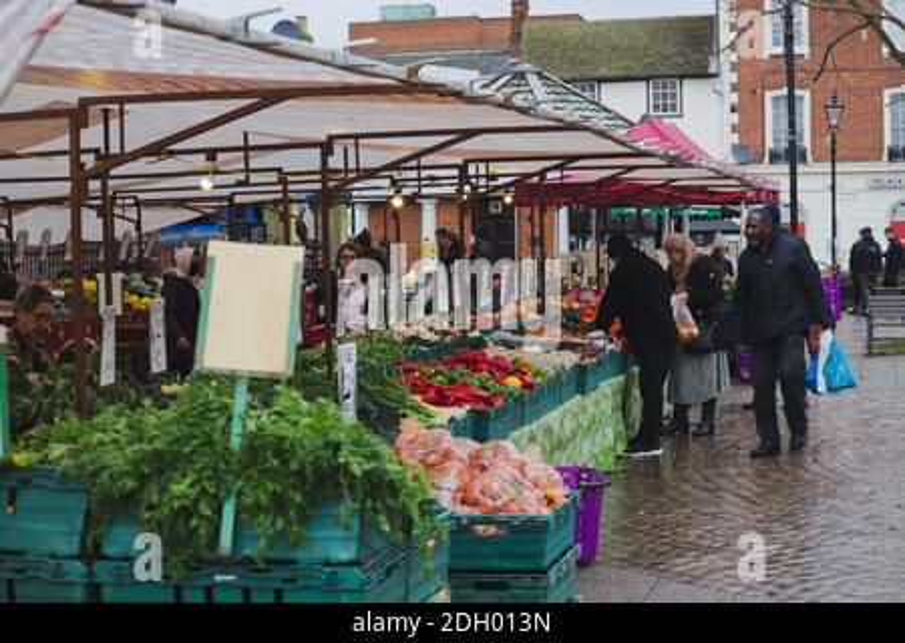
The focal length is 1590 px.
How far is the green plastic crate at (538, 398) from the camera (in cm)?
989.1
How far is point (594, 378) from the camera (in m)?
11.47
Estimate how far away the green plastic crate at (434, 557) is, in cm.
539.8
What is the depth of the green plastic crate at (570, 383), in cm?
1088.3
